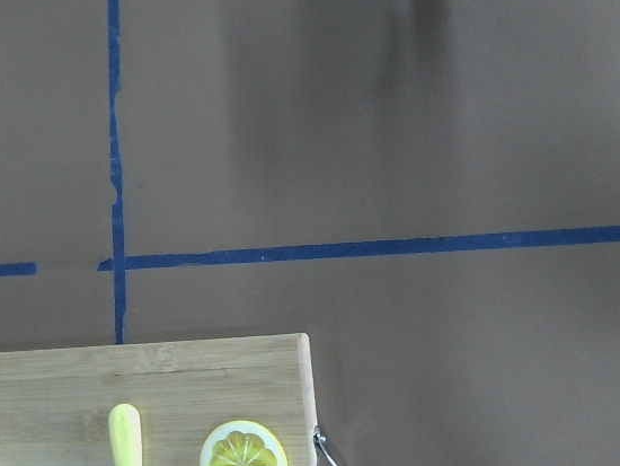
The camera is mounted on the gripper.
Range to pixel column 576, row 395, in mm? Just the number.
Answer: 325
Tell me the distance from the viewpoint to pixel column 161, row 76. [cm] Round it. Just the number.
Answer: 39
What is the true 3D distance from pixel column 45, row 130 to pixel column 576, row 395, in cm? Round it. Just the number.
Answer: 43
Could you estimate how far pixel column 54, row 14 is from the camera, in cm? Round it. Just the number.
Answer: 42
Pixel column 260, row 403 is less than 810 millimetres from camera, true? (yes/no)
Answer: Yes
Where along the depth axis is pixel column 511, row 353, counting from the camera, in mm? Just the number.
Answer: 334
